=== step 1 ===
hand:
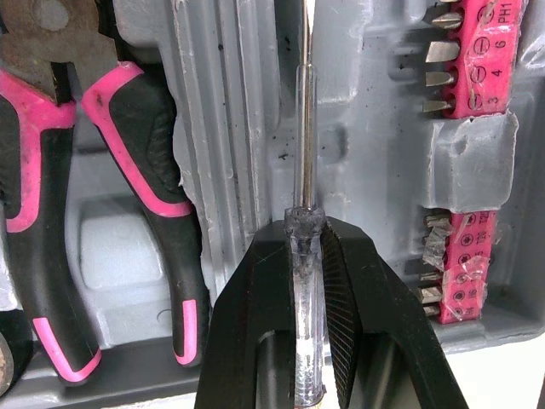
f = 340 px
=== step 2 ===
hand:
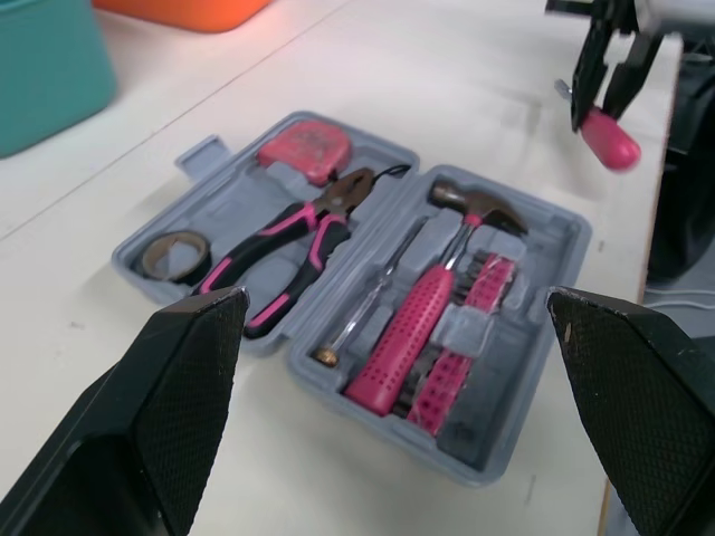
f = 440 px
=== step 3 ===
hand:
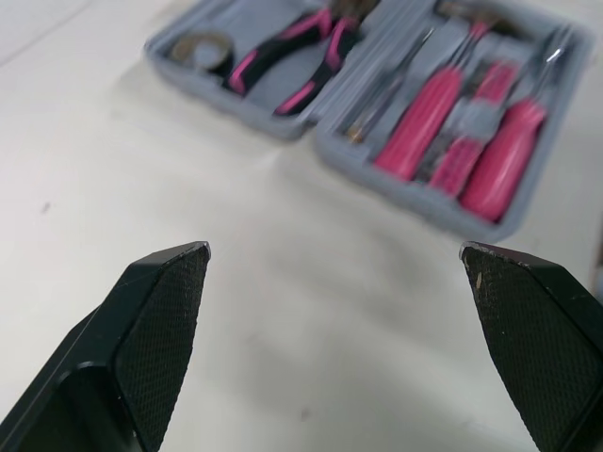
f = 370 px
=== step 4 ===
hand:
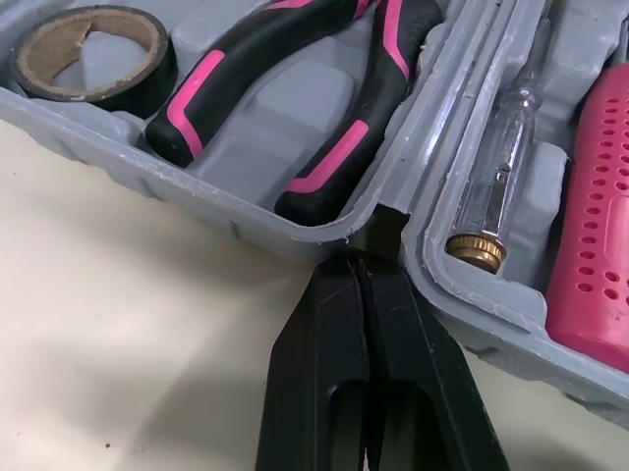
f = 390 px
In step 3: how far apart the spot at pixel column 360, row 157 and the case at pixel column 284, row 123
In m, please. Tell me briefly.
Close to 0.049 m.
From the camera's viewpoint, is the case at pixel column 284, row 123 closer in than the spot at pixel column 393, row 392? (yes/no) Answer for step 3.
no
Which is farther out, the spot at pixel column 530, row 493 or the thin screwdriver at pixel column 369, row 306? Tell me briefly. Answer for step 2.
The thin screwdriver at pixel column 369, row 306, it's more distant.
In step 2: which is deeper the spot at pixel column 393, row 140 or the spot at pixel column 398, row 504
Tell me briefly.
The spot at pixel column 393, row 140, I'd say.
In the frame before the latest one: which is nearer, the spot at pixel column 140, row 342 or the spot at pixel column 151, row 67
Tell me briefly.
The closer one is the spot at pixel column 140, row 342.
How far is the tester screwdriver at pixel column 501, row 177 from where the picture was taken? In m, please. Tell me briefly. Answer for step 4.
That's 0.101 m.
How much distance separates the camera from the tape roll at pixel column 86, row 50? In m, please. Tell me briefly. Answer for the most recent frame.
Maybe 0.116 m.
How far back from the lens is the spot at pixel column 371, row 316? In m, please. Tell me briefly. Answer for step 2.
Somewhere near 0.254 m.
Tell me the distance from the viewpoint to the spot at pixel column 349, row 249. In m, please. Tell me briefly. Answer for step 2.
I'd say 0.277 m.
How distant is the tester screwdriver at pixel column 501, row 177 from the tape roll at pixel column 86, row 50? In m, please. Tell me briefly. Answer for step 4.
~0.126 m
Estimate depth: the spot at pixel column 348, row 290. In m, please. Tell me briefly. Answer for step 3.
It's roughly 0.189 m from the lens.
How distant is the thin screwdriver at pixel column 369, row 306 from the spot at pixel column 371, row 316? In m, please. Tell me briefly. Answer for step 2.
It's about 0.007 m.
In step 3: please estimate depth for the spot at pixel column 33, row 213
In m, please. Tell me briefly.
That's 0.202 m.
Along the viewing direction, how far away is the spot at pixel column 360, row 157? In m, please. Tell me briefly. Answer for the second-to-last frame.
Depth: 0.206 m.
